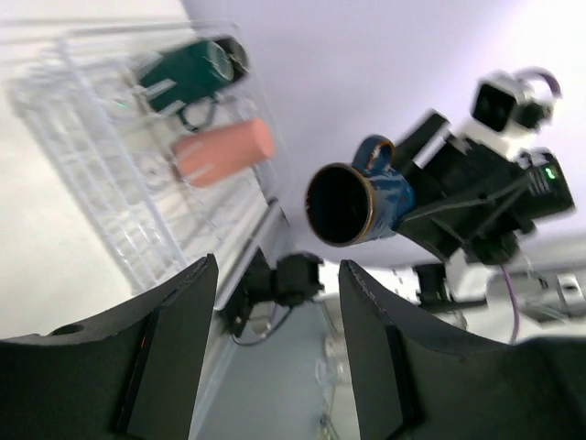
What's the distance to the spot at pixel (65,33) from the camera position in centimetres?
42.3
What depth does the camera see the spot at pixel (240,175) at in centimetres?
76.0
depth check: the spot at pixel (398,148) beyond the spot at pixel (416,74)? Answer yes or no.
no
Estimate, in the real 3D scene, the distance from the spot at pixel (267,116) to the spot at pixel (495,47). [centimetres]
46.0
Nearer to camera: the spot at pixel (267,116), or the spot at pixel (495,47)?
spot at pixel (495,47)
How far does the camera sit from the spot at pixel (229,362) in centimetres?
59.8
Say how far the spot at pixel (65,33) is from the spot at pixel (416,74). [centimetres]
58.4
